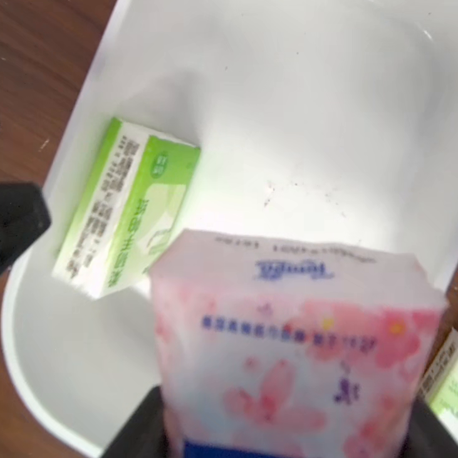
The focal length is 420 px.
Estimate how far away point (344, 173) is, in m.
0.229
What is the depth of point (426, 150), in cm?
22.1
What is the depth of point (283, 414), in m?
0.068
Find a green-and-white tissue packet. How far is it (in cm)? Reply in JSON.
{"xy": [126, 209], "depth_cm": 19.4}
